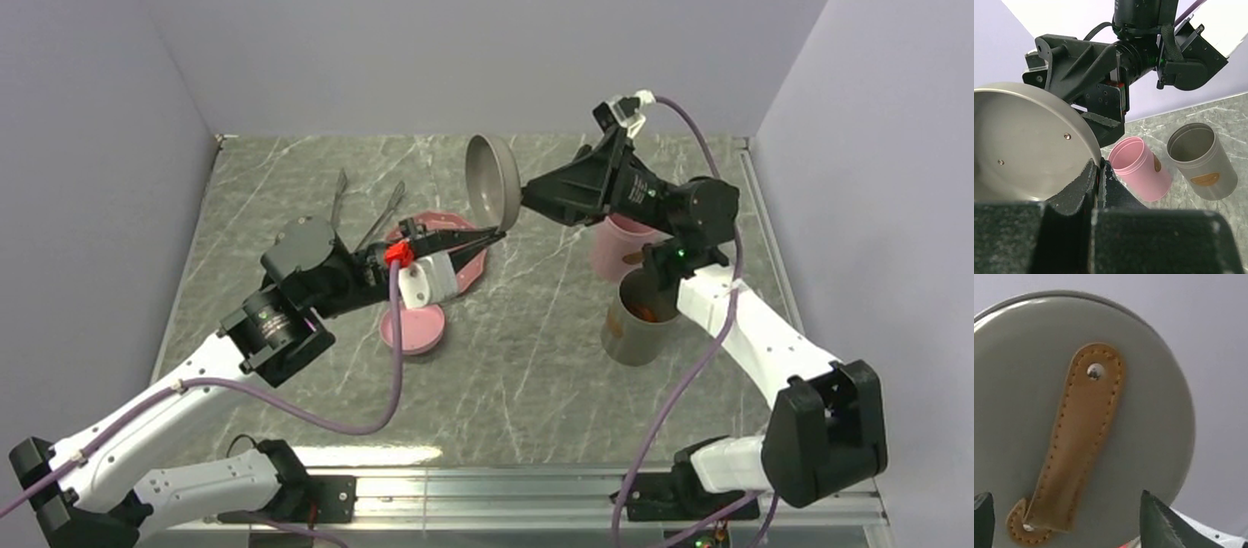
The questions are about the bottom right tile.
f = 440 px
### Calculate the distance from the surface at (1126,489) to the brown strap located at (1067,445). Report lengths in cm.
3.3 cm

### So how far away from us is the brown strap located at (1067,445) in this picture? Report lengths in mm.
158 mm

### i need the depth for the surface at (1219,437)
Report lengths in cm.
82.9 cm

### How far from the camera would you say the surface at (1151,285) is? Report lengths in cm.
72.7 cm

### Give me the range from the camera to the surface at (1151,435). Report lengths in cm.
16.9 cm

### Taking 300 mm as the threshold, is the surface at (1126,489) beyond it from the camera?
no

